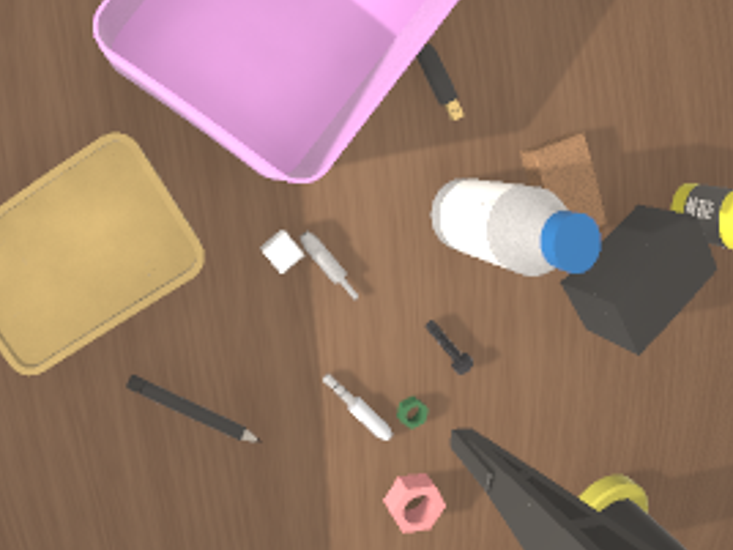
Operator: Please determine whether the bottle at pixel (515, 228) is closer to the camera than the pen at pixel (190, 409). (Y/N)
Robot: Y
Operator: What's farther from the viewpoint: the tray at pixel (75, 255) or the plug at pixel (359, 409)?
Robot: the plug
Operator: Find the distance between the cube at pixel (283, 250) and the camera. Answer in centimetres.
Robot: 37.9 cm
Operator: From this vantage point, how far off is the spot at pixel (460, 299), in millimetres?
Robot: 442 mm
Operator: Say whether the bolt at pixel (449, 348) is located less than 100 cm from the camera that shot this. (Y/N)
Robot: Y
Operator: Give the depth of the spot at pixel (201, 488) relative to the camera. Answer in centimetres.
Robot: 41.2 cm
